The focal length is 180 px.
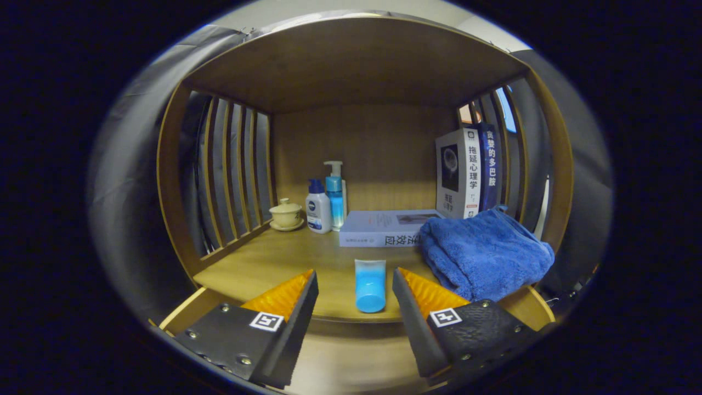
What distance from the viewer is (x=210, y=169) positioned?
23.7 centimetres

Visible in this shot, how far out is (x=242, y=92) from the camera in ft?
0.811

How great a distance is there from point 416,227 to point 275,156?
17.15 inches

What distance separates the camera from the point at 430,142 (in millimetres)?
434

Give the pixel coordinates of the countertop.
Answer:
[279,258]

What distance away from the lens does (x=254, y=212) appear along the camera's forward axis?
0.401 m

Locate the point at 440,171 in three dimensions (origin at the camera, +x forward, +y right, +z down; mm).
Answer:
(417, 215, -95)

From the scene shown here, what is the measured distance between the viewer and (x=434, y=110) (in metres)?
0.410

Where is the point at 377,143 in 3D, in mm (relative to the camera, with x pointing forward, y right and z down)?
(448, 56, -185)

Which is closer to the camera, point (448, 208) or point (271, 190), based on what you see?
point (448, 208)

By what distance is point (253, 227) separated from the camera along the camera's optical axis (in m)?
0.385

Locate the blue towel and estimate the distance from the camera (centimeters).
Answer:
(482, 252), 15.7 centimeters

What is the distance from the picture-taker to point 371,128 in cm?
44.0

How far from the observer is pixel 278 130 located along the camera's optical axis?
1.497ft

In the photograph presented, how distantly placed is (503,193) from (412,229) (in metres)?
0.197

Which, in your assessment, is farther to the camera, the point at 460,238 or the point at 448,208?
the point at 448,208

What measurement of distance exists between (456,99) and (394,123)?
19.1cm

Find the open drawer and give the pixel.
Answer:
(189,310)

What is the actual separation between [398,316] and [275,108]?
56.4cm

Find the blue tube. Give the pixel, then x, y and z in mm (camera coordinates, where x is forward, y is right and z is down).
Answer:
(370, 285), at (170, 15, 97)

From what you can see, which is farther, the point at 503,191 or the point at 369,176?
the point at 369,176
